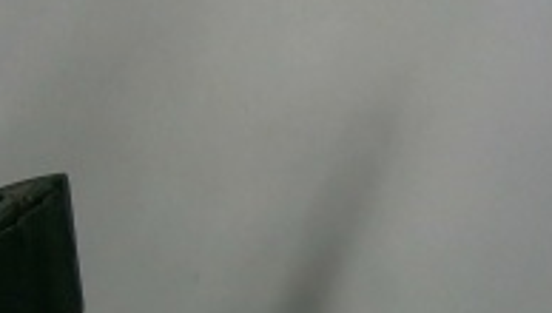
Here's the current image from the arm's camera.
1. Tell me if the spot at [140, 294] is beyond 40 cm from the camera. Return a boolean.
false
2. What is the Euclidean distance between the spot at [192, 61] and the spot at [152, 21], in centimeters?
about 1.7 cm
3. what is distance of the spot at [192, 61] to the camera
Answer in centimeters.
about 19.4 cm
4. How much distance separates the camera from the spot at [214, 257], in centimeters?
about 18.5 cm
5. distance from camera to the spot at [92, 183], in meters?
about 0.186 m
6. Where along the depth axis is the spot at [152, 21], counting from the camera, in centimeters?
about 19.6 cm
